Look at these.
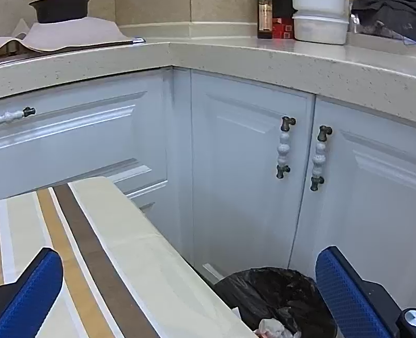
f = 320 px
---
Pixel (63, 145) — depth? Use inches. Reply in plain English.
I'd say 25.8 inches.
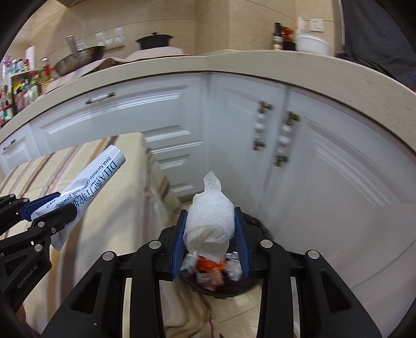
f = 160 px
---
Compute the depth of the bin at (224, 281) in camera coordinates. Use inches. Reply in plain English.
14.6 inches or so.
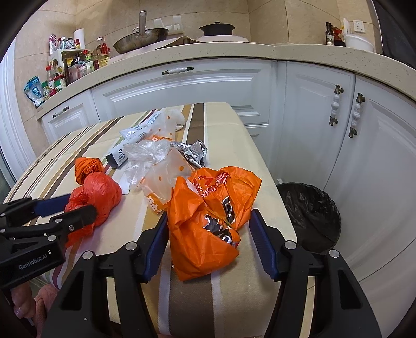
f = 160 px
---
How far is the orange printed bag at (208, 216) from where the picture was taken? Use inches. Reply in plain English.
Looks like 3.8 inches.
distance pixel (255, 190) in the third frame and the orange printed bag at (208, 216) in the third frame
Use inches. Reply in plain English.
Around 1.7 inches.
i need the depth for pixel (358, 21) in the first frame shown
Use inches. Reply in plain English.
I'd estimate 33.9 inches.
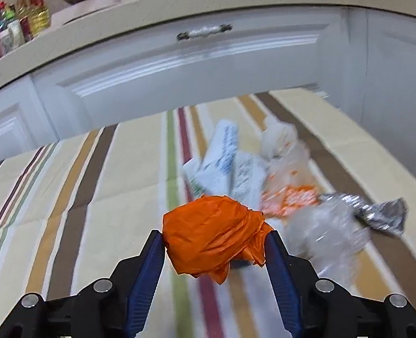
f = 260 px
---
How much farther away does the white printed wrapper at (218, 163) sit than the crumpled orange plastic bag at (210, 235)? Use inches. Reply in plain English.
Roughly 5.9 inches.
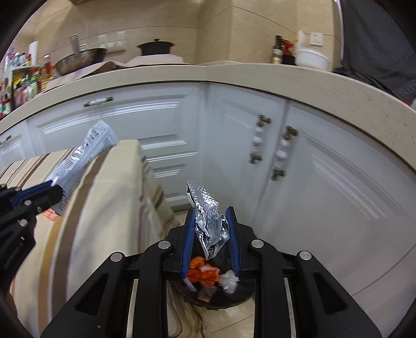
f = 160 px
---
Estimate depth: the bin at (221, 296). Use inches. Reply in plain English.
Approximately 13.2 inches.
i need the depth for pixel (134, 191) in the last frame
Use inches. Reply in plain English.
The depth is 10.3 inches.
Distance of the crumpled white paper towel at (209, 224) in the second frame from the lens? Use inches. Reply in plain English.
I'd estimate 3.6 inches.
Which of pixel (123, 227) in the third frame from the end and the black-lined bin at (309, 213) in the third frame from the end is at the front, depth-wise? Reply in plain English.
Pixel (123, 227) in the third frame from the end is nearer.
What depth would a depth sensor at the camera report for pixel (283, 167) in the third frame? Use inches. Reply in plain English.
Depth: 28.1 inches.
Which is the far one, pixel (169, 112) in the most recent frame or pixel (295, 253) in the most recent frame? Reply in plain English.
Looks like pixel (169, 112) in the most recent frame.
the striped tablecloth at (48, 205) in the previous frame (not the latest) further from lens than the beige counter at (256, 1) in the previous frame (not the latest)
no
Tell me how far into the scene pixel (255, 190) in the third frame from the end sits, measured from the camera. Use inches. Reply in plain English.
It's roughly 4.6 inches from the lens.
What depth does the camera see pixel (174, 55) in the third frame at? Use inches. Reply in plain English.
Depth: 17.7 inches.
